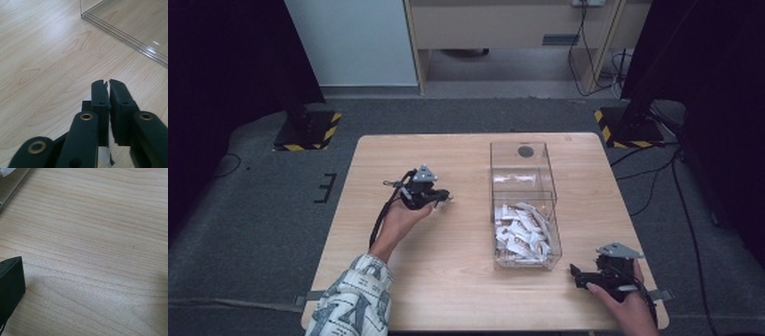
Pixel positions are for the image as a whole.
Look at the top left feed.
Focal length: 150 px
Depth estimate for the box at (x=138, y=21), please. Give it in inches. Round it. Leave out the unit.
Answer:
10
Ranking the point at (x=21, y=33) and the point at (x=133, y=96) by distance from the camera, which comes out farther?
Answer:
point at (x=21, y=33)
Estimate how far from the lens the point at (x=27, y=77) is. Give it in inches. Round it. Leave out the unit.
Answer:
8
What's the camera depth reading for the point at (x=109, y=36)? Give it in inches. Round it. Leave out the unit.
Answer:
9
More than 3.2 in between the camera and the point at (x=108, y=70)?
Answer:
yes
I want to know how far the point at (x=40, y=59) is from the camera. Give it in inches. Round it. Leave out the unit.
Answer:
8
